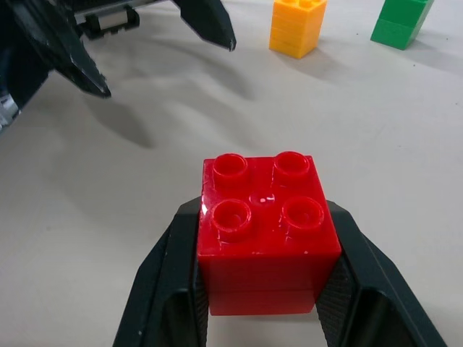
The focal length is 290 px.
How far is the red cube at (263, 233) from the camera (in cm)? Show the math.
Physical size ≈ 3.2 cm
Endpoints: (198, 236), (335, 231)
Apparent size = √((335 − 198)² + (236 − 231)²) = 137 px
Distance from the camera = focal length × physical size / apparent size = 290 × 3.2 / 137 = 6.8 cm
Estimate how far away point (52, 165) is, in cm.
15.0
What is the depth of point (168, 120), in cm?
17.4
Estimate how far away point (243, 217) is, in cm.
6.8
